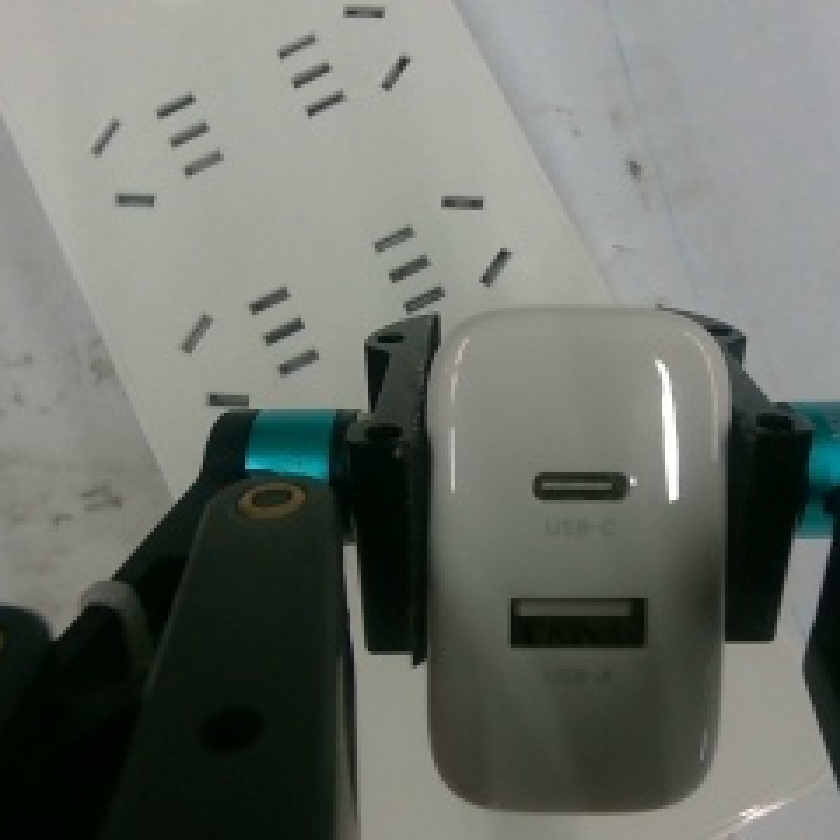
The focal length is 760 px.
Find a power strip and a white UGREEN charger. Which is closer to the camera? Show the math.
Power strip: pixel (292, 187), depth ≈ 14.0 cm
White UGREEN charger: pixel (575, 418), depth ≈ 8.7 cm
Comparison: 8.7 < 14.0
Closer to the camera: white UGREEN charger
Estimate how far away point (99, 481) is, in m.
0.165
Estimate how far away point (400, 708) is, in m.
0.124
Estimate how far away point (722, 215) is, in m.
0.167
